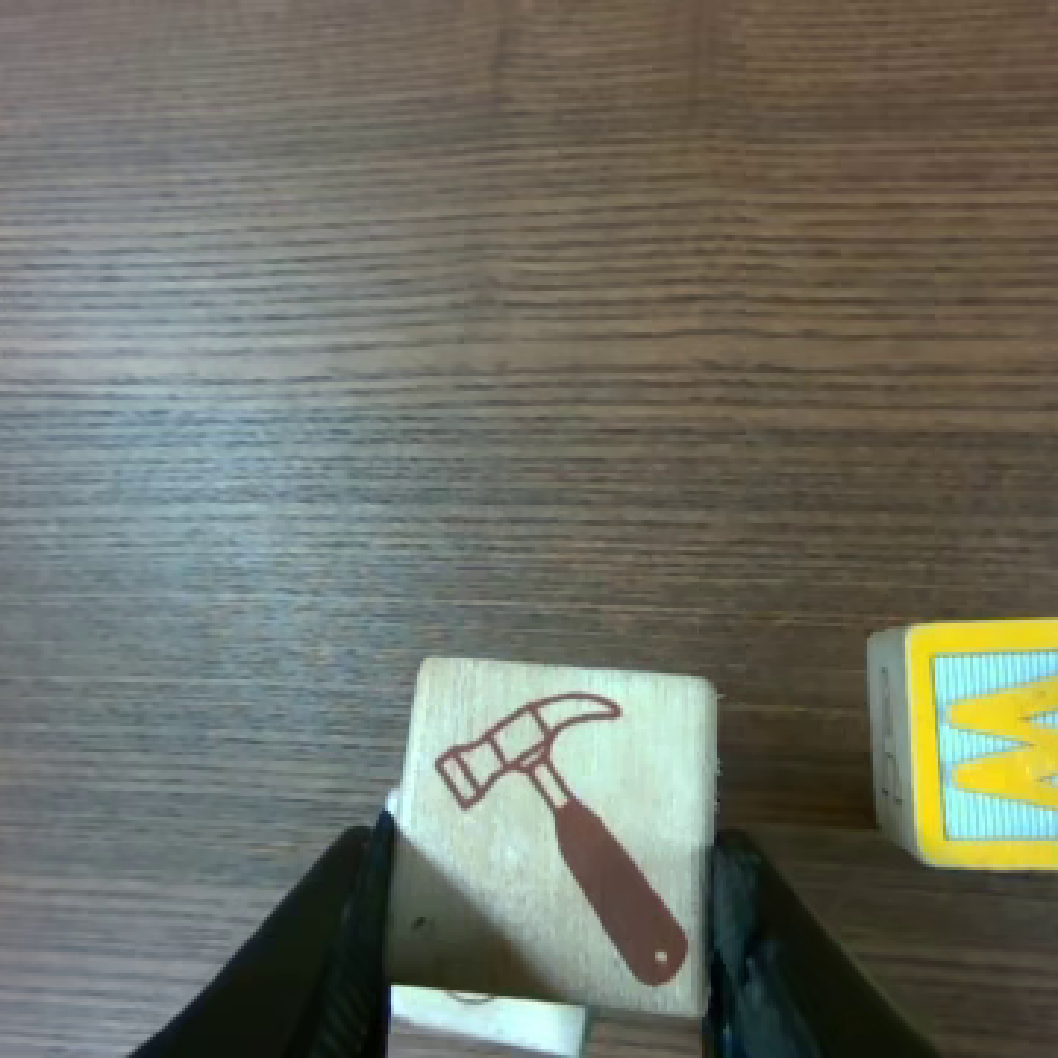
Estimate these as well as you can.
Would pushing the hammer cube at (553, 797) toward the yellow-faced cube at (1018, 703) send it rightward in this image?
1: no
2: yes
2
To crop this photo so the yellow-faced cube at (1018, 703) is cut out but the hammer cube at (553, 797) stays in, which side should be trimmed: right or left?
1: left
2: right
2
